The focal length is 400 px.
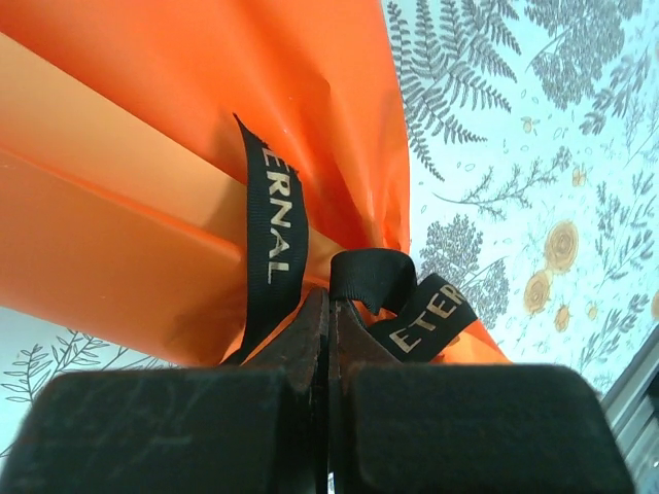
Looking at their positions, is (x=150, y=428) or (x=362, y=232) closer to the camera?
(x=150, y=428)

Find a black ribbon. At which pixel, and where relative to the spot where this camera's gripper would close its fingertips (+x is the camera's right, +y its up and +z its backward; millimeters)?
(274,226), offset (-18, 25, 21)

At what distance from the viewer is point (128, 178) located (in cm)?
10.9

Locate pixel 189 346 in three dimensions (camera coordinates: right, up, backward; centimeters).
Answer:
(-4.7, -3.4, -14.0)

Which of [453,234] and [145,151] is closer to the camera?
[145,151]

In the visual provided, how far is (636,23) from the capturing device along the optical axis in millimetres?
311

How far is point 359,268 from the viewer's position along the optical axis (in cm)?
13.9

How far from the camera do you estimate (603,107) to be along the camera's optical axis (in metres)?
0.302

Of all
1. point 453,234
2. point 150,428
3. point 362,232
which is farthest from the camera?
point 453,234

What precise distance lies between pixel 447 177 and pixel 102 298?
19.2 centimetres

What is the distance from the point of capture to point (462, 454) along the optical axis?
2.9cm

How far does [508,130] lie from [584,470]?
0.878 feet

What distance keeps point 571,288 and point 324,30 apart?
10.76 inches

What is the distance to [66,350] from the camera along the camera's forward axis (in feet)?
0.525

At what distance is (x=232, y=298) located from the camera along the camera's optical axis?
13.2 centimetres

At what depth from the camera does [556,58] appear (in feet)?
0.900

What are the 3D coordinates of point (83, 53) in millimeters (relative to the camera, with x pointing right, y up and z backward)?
(-71, 57, -117)

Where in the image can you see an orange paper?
(154, 124)

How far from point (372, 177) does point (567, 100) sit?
0.215 metres
